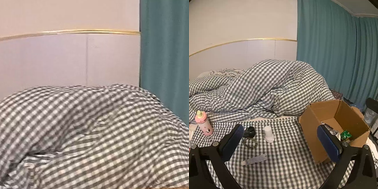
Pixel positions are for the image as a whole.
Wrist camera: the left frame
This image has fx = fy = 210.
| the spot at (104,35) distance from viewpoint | 133 cm |
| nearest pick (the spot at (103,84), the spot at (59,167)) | The spot at (59,167) |
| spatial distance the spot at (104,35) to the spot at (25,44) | 50 cm |
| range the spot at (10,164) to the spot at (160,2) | 133 cm |
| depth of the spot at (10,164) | 51 cm |
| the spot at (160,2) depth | 133 cm |
